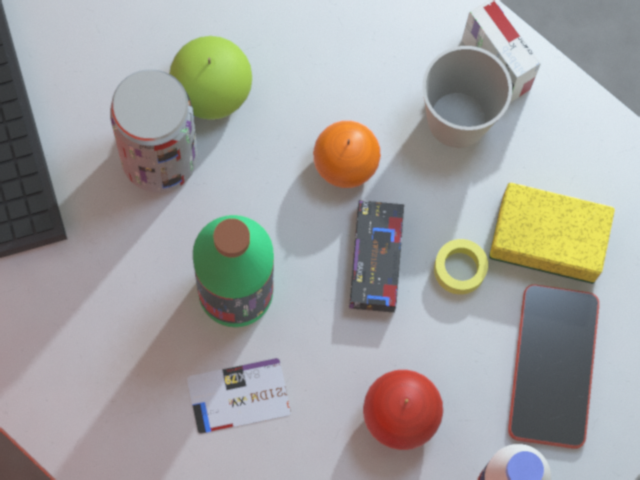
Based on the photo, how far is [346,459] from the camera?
1.54 metres

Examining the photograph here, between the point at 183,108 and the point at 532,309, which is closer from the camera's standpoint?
the point at 183,108

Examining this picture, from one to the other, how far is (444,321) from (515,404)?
100 mm

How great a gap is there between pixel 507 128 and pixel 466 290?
170mm

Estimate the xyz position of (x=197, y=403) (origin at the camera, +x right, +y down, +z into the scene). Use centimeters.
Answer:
(-11.1, 14.8, 155.5)

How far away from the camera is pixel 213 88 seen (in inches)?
61.85

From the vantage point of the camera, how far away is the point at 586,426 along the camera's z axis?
1552mm

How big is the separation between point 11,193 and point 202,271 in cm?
23.9

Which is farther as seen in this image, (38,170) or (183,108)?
(38,170)

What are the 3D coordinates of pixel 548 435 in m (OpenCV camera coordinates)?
(0.206, 0.176, 1.548)

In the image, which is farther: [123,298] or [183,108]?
[123,298]

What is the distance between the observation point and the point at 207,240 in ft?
4.75

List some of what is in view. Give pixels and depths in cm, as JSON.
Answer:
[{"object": "sponge", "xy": [552, 233], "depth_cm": 157.0}]

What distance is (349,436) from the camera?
1551mm

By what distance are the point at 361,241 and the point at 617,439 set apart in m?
0.29

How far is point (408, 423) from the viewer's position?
4.898ft

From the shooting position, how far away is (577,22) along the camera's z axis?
2.36 meters

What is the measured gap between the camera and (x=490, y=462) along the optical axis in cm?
145.4
